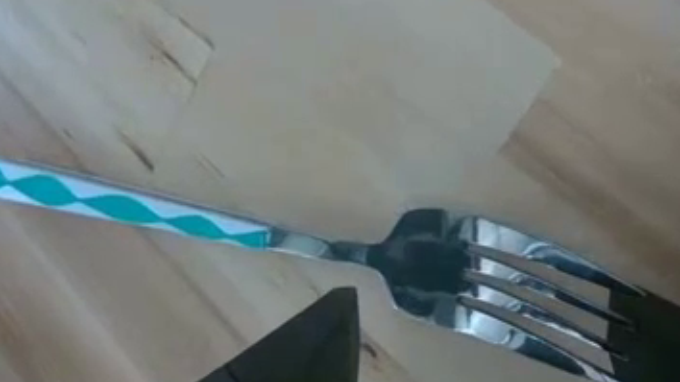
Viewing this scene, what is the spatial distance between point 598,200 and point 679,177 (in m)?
0.014

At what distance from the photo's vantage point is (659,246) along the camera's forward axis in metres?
0.099

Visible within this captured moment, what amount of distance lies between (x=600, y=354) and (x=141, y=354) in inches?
4.82

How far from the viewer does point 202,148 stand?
0.156 m

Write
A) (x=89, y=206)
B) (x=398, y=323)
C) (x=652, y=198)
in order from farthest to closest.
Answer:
(x=89, y=206) > (x=398, y=323) > (x=652, y=198)

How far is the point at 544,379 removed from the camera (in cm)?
11.2

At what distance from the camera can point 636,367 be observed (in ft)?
0.290

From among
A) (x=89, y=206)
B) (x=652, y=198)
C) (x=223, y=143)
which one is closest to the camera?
(x=652, y=198)

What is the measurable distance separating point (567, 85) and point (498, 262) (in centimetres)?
3.5

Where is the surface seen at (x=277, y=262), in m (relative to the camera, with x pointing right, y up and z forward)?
(-0.014, -0.016, 0.146)

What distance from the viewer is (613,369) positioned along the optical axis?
0.103 metres

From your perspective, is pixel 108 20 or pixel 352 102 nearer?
pixel 352 102

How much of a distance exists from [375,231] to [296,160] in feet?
0.081

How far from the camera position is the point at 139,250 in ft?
0.565

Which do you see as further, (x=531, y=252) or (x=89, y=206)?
(x=89, y=206)

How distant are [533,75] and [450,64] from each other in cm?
1.7

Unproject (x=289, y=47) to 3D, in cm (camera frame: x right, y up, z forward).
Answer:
(-1.1, 3.1, 13.9)

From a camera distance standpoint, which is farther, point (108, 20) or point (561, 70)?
point (108, 20)

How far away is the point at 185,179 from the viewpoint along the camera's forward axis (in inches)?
6.31

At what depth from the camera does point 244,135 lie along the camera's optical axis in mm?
148

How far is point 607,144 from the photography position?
0.336ft

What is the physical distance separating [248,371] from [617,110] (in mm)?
72

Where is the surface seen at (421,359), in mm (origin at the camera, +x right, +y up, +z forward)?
(17, -35, 127)
